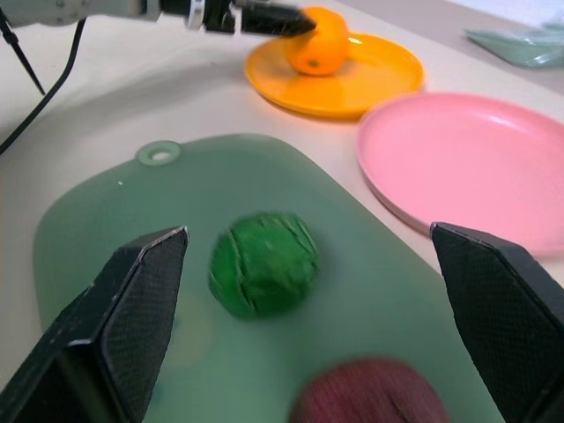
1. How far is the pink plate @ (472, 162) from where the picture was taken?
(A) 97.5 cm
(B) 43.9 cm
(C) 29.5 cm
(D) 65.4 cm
(C)
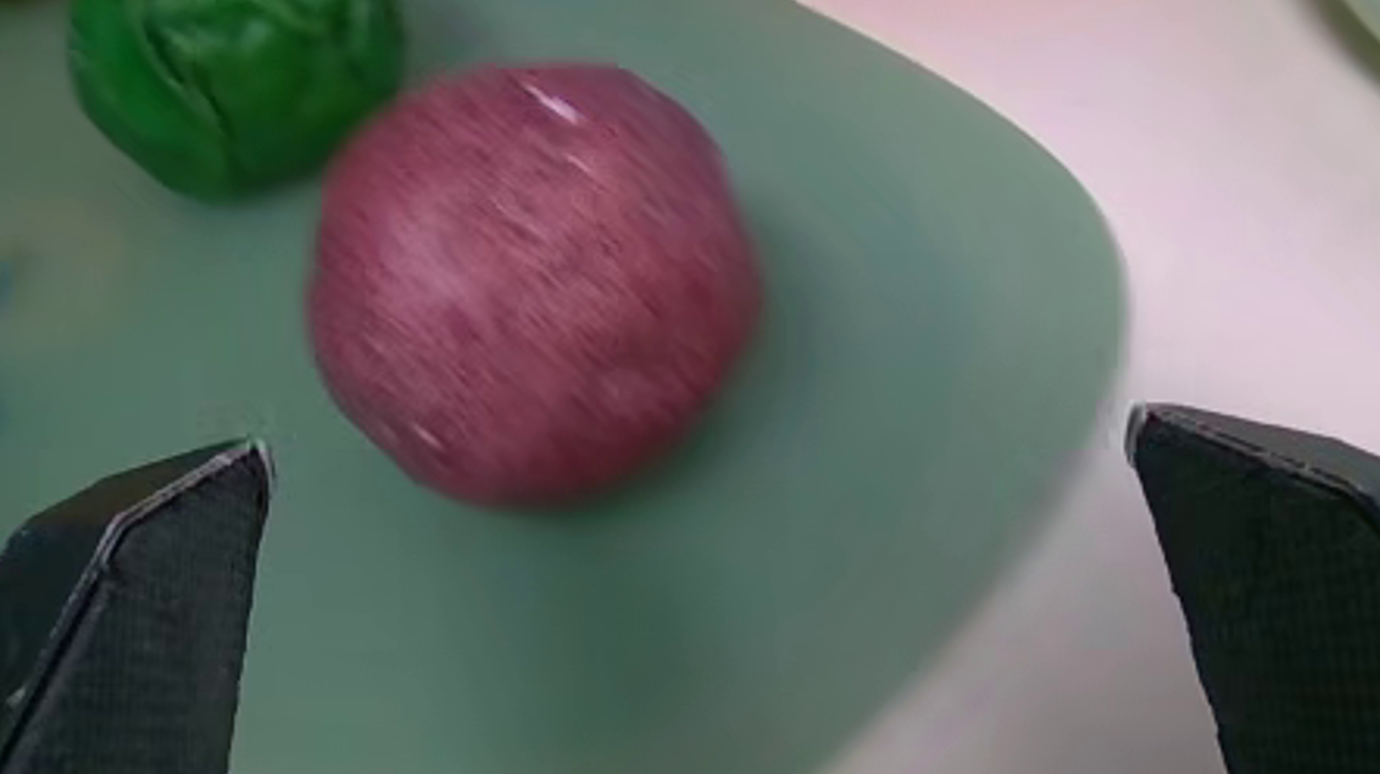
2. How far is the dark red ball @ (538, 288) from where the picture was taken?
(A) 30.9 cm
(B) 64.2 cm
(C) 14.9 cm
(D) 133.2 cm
(C)
